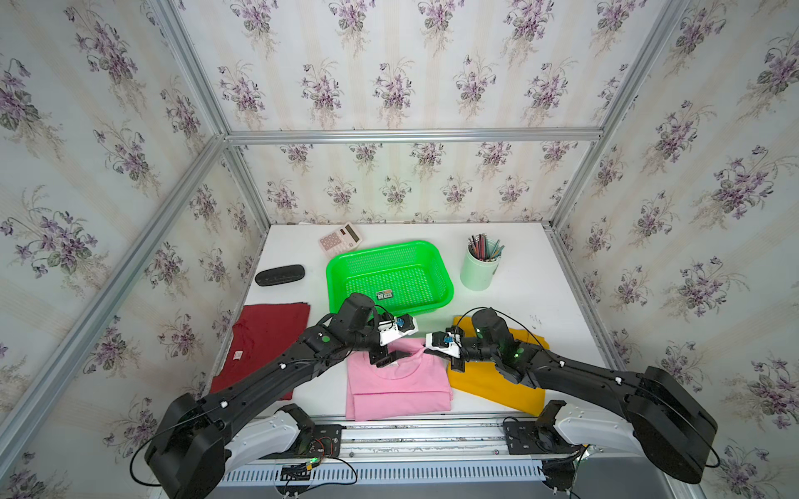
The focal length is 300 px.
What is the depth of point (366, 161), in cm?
107.7
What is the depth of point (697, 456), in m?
0.411
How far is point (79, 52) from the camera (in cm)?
55.0
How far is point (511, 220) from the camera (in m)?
1.270
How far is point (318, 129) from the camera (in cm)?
98.2
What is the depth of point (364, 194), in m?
1.168
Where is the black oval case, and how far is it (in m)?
(281, 274), 1.037 m
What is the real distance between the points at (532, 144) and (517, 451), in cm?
90.3
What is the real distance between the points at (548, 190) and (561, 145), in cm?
18.5
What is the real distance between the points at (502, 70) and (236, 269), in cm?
105.4
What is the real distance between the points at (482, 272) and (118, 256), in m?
0.917
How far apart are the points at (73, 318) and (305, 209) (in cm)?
76.9
